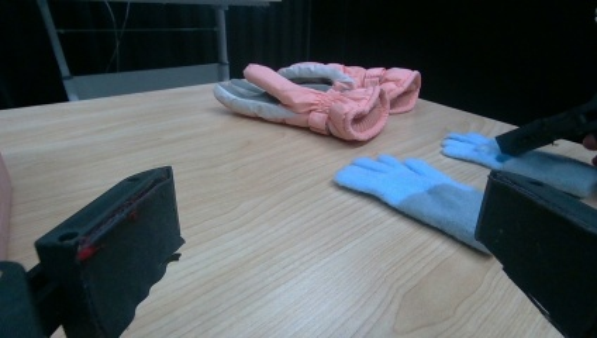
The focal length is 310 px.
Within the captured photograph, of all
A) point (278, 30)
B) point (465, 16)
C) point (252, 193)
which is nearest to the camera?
point (252, 193)

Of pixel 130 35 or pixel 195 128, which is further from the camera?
pixel 130 35

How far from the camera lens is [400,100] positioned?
42.8 cm

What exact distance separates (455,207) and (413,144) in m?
0.139

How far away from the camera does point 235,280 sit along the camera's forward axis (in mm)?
163

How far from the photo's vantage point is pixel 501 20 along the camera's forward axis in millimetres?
718

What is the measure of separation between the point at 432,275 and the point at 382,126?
0.210 meters

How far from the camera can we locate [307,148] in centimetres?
31.3

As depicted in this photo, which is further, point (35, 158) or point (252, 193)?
point (35, 158)

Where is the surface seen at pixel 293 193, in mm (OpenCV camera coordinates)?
(-4, 19, 239)

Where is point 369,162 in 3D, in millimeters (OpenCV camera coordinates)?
(62, -6, 266)

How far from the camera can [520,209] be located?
0.237 feet

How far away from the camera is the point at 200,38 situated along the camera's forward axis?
5.232ft

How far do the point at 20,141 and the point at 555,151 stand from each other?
1.831 feet

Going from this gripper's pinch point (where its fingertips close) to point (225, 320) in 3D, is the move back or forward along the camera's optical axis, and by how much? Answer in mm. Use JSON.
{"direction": "forward", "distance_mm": 30}

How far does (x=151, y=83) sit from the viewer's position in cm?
142.7

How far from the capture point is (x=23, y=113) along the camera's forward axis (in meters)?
0.367

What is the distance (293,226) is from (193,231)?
0.212 ft

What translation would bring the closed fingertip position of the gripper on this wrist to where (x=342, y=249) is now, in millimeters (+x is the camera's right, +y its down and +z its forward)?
(17, 42, 74)

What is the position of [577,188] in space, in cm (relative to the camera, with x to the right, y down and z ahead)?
(22.9, 1.5, 24.9)

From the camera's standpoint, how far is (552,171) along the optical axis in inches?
10.83

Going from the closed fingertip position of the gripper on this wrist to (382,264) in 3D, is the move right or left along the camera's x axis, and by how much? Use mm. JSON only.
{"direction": "right", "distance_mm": 39}

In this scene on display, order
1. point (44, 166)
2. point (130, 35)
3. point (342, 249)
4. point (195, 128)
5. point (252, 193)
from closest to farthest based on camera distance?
point (342, 249)
point (252, 193)
point (44, 166)
point (195, 128)
point (130, 35)

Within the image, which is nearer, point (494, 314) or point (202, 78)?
point (494, 314)

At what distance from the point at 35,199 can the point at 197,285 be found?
15.3cm

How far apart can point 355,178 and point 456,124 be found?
23.2 cm

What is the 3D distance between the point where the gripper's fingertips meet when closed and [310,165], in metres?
0.168
